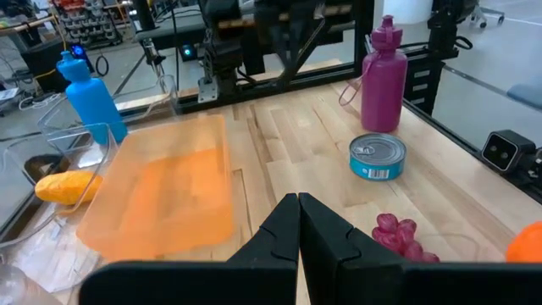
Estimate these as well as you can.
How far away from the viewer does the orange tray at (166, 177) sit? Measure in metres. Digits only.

0.498

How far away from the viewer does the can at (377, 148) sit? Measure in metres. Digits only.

0.429

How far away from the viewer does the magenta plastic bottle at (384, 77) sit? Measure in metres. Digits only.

0.451

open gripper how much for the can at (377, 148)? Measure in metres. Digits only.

0.078

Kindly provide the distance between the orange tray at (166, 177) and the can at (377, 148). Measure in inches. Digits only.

14.5

